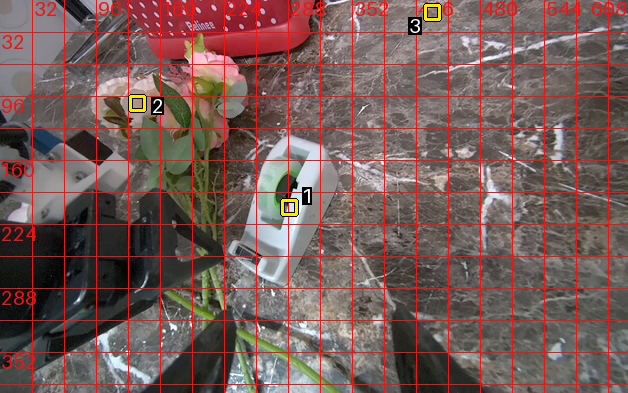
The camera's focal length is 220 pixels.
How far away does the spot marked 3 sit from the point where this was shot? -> 10.8 inches
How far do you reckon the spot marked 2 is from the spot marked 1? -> 8.9 inches
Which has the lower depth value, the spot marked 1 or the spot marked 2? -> the spot marked 1
